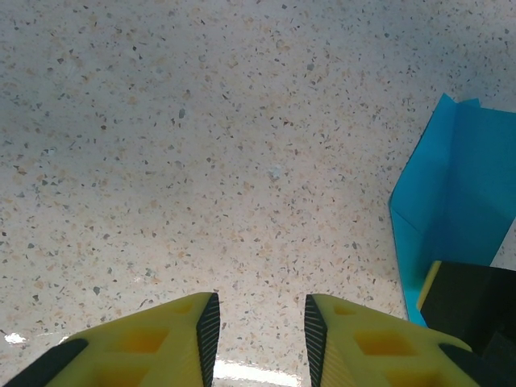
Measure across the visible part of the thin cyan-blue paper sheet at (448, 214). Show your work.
Real span ≈ 13.9 cm
Endpoints: (405, 298), (502, 111)
Span in the image = √((502 - 405)² + (298 - 111)²) = 211 px
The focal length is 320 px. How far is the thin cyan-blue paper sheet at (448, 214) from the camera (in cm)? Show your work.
Depth = focal length · real span / span in the image = 320 · 13.9 / 211 = 21.1 cm
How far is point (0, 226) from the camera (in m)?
0.152
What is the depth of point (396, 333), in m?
0.067
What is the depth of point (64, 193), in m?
0.160
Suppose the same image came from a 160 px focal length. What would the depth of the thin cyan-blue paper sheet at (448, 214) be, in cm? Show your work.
Depth = focal length · real span / span in the image = 160 · 13.9 / 211 = 10.5 cm
